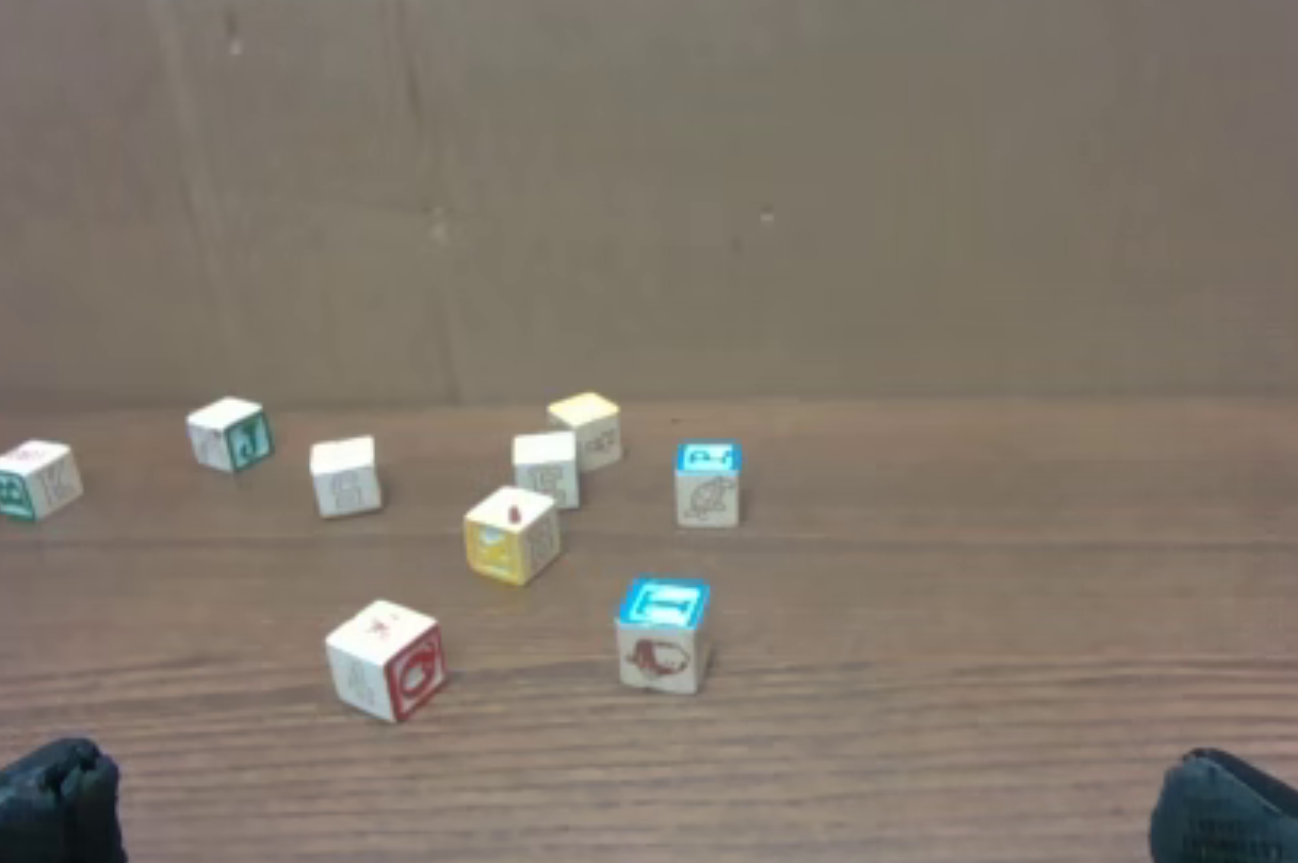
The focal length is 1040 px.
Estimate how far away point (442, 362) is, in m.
0.646
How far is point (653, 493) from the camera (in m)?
0.532
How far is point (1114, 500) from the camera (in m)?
0.501
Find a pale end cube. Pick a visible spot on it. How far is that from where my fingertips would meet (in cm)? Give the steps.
Where the fingertips would meet: pixel (660, 801), depth ≈ 9.5 cm
Pale end cube: pixel (385, 647), depth ≈ 37.6 cm
Forward = object depth - fingertip depth = 37.6 - 9.5 = 28.1 cm
Right of the fingertips ≈ -10.0 cm
Down from the fingertips ≈ 4.7 cm
Total distance = sqrt(forward^2 + right^2 + down^2) = sqrt(28.1^2 + (-10.0)^2 + 4.7^2) = 30.2 cm
